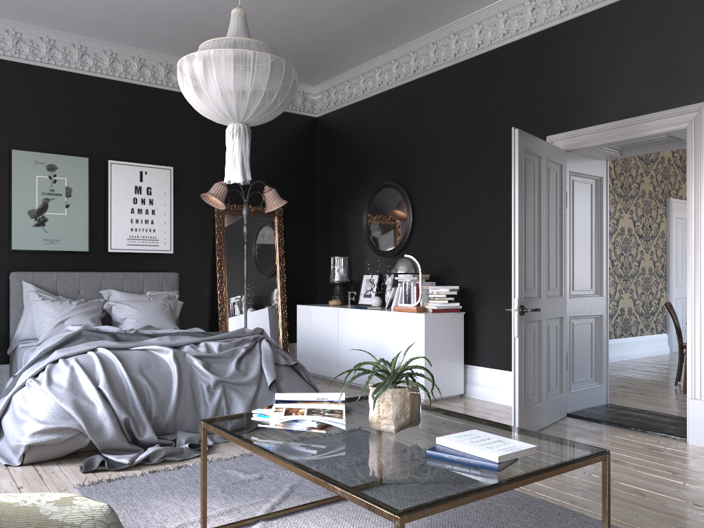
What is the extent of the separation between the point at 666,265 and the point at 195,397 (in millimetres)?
8307

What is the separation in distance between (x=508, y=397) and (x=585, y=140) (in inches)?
97.6

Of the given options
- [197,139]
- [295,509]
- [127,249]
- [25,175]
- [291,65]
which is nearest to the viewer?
[295,509]

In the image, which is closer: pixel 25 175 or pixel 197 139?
pixel 25 175

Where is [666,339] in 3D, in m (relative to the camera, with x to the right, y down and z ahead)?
(5.11, 1.02, 9.89)

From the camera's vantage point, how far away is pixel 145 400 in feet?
14.6

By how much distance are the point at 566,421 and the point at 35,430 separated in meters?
4.12

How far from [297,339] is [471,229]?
2.80 meters

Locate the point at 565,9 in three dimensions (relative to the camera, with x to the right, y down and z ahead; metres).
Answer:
(1.89, -2.36, 5.40)

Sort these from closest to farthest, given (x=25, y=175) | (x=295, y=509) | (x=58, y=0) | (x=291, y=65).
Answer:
(x=295, y=509)
(x=291, y=65)
(x=58, y=0)
(x=25, y=175)

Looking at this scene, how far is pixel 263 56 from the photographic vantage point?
3672mm

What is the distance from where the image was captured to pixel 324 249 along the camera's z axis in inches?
337

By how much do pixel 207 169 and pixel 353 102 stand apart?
6.82 feet

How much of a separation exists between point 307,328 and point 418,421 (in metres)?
5.01

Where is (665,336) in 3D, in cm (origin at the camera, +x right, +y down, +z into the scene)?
(509, 98, 988)

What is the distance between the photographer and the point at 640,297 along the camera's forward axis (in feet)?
31.1

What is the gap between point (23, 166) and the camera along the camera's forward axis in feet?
21.2

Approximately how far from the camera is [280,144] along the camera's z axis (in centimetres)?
835

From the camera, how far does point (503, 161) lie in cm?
600

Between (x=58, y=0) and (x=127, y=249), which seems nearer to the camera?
(x=58, y=0)

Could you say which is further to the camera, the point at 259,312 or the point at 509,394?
the point at 259,312

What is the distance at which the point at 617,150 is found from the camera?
5.57 meters

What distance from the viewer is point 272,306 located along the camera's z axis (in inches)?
320
